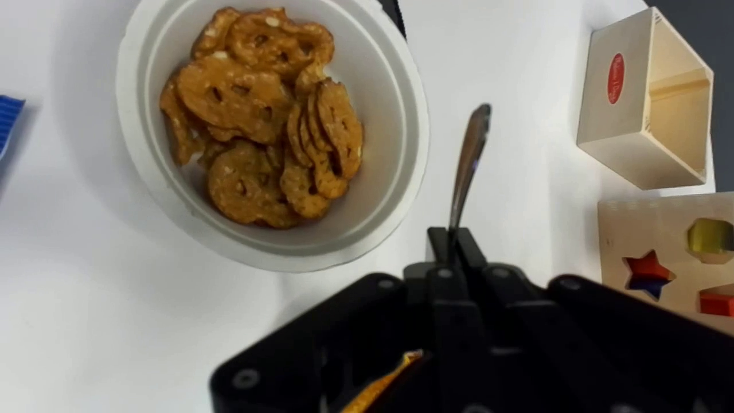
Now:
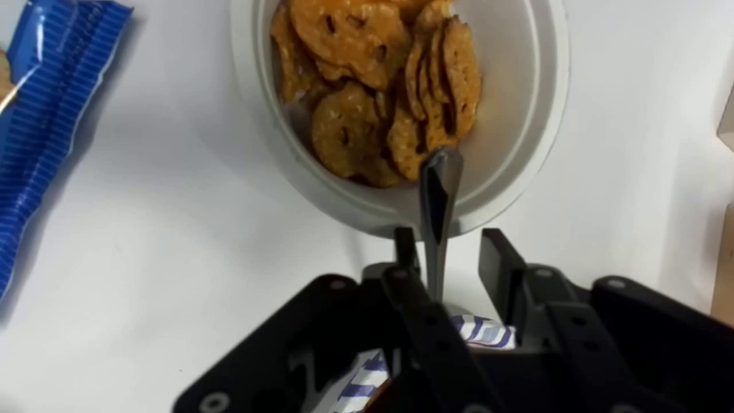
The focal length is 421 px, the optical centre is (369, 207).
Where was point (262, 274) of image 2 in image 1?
[181, 324]
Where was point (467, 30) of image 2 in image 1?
[341, 88]
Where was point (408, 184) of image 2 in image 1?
[305, 222]
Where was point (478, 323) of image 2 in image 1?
hidden
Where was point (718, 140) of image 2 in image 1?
[579, 149]
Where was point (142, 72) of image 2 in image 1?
[41, 152]
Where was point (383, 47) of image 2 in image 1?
[268, 108]
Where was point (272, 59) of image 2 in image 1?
[165, 129]
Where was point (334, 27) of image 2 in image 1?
[220, 96]
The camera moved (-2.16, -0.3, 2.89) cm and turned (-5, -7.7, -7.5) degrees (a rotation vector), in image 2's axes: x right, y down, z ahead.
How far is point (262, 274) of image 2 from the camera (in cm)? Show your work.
Same point in image 1: (181, 324)
Lens distortion: small
Corrected for the turn = (181, 324) rotated by (5, 7.7, 7.5) degrees = (238, 260)
Parallax in x = 238 - 262 = -24 px
Pixels from centre = 238 - 369 = -131 px
Depth = (focal length * move right - pixels from centre * move ahead) / parallax = (421 * (-2.16) - (-131) * 2.89) / (-24) = (-909.36 - (-378.59)) / (-24) = -530.77 / (-24) = 22.1 cm
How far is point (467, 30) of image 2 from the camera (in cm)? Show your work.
Same point in image 1: (341, 88)
Lens distortion: small
Corrected for the turn = (341, 88) rotated by (5, 7.7, 7.5) degrees = (416, 48)
Parallax in x = 416 - 467 = -51 px
Pixels from centre = 416 - 369 = 47 px
Depth = (focal length * move right - pixels from centre * move ahead) / parallax = (421 * (-2.16) - 47 * 2.89) / (-51) = (-909.36 - 135.83) / (-51) = -1045.19 / (-51) = 20.5 cm
